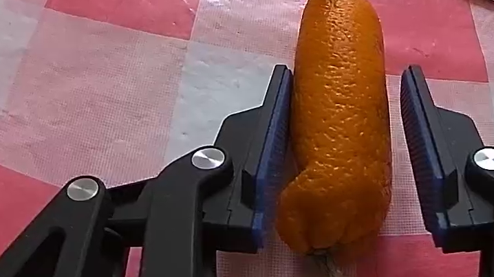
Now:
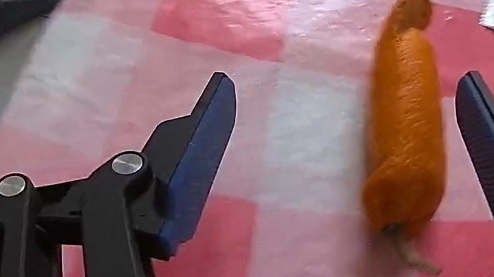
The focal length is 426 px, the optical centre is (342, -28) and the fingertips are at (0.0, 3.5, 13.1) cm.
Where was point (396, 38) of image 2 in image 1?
[328, 4]
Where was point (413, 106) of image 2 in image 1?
[344, 94]
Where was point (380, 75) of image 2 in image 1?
[305, 54]
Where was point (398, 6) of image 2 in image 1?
out of view
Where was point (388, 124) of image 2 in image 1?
[311, 119]
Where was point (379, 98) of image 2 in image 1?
[302, 84]
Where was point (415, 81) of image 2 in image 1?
[348, 61]
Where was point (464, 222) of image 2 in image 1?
[418, 236]
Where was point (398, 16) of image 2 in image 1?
out of view
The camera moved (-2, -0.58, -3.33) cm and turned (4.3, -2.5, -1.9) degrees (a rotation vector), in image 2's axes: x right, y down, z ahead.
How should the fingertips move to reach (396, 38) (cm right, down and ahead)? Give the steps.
Match in image 1: (328, 4)
Lens distortion: small
Corrected for the turn = (328, 4) rotated by (-4.3, 2.5, 1.9) degrees = (345, 36)
Disparity in x = 345 − 396 = -51 px
Pixels from centre = 345 − 342 = 3 px
Depth = (focal length × move right − pixels from centre × move ahead) / disparity = (426 × (-2) − 3 × (-3.33)) / (-51) = (-852 − (-9.99)) / (-51) = -842.01 / (-51) = 16.5 cm
Right of the camera = (x − centre x) × depth / focal length = (396 − 342) × 16.5 / 426 = 2.1 cm
Down from the camera = (y − centre y) × depth / focal length = (38 − (-28)) × 16.5 / 426 = 2.6 cm
Offset = (right, down, depth) − fingertips = (2.1, 2.6, 16.5) − (0.0, 3.5, 13.1) = (2.1, -0.9, 3.4) cm
If I closed now, would that point be between the fingertips? no
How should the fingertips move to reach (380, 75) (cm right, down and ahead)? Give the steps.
Match in image 1: (305, 54)
Lens distortion: small
Corrected for the turn = (305, 54) rotated by (-4.3, 2.5, 1.9) degrees = (320, 86)
Disparity in x = 320 − 380 = -60 px
Pixels from centre = 320 − 342 = -22 px
Depth = (focal length × move right − pixels from centre × move ahead) / disparity = (426 × (-2) − (-22) × (-3.33)) / (-60) = (-852 − 73.26) / (-60) = -925.26 / (-60) = 15.4 cm
Right of the camera = (x − centre x) × depth / focal length = (380 − 342) × 15.4 / 426 = 1.4 cm
Down from the camera = (y − centre y) × depth / focal length = (75 − (-28)) × 15.4 / 426 = 3.7 cm
Offset = (right, down, depth) − fingertips = (1.4, 3.7, 15.4) − (0.0, 3.5, 13.1) = (1.4, 0.2, 2.3) cm
If I closed now, would that point be between the fingertips? no
